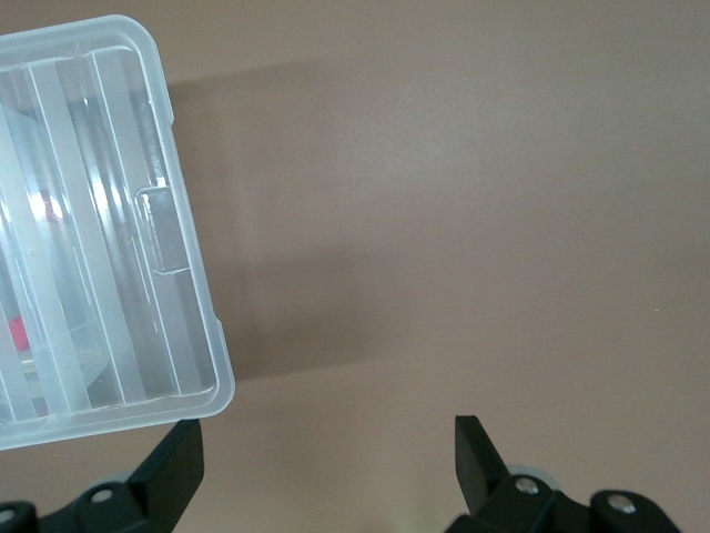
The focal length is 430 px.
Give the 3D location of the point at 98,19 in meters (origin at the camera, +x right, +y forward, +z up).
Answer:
(-0.238, 0.389, 0.227)

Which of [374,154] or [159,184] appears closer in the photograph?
[159,184]

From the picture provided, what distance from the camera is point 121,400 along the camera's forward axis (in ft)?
1.516

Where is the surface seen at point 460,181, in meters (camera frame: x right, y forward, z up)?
(0.141, 0.588, 0.119)

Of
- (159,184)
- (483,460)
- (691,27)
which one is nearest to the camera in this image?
(483,460)

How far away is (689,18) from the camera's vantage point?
556 millimetres

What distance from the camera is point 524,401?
25.07 inches

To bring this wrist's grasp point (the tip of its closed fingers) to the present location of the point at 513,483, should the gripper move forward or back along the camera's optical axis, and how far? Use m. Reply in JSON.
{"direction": "back", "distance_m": 0.058}

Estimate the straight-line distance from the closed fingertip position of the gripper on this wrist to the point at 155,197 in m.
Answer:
0.347

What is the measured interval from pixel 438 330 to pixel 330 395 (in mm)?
187

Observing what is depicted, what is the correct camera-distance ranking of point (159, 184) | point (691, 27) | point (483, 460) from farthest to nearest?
point (691, 27)
point (159, 184)
point (483, 460)

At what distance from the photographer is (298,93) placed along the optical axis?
1.870 feet

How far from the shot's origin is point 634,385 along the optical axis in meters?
0.633

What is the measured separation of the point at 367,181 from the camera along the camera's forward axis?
0.587m

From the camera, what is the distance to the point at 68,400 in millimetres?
460

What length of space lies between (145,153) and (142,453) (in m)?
0.474

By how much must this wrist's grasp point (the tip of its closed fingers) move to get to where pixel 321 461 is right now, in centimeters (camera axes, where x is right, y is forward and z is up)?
(-4.5, 48.8, -23.4)

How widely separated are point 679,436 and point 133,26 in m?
0.881

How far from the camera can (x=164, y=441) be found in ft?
0.433

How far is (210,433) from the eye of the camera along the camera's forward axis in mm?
645

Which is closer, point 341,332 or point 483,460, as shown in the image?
point 483,460

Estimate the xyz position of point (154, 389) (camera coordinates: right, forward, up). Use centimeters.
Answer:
(-21.9, 46.0, -13.0)

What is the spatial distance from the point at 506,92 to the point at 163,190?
446 millimetres

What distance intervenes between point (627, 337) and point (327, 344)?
1.435ft

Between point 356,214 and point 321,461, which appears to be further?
point 321,461

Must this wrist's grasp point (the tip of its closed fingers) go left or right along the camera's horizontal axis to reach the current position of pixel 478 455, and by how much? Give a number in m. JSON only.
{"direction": "right", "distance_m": 0.045}

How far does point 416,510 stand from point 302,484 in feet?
0.599
